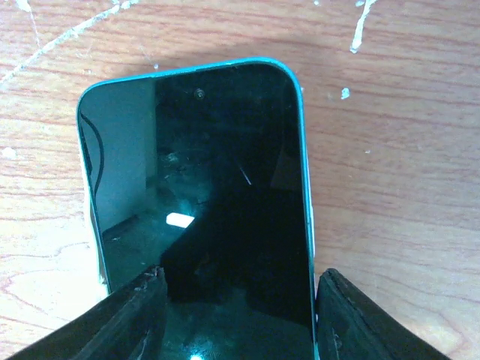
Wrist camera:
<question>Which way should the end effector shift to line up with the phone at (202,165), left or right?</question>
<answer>Left, I think.</answer>
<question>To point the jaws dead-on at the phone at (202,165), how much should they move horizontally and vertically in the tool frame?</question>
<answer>The gripper should go 1.4 cm left and 3.3 cm up.</answer>
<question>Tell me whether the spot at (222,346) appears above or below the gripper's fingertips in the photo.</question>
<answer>The spot at (222,346) appears below the gripper's fingertips in the photo.</answer>
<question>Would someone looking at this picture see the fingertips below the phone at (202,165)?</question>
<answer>Yes.</answer>
